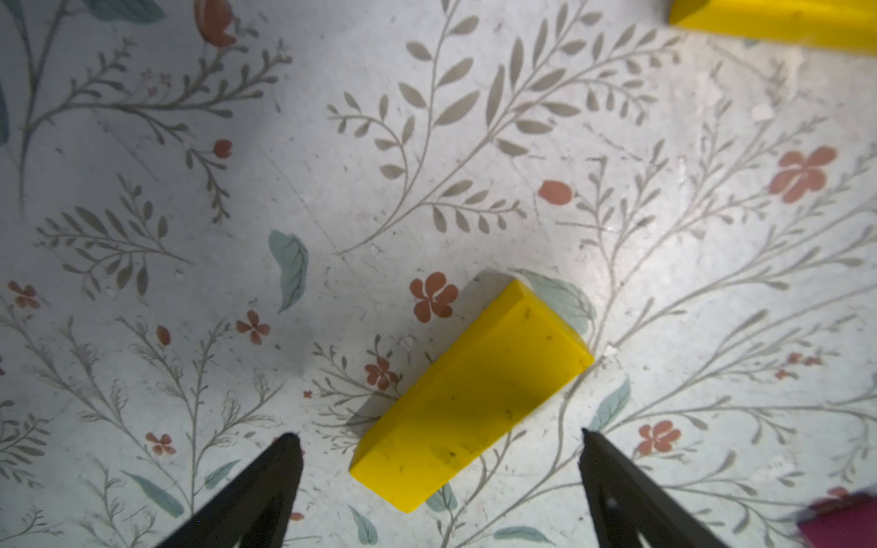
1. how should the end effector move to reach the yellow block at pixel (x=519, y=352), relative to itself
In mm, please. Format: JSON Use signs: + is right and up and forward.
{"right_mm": 23, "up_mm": 29, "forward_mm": 7}
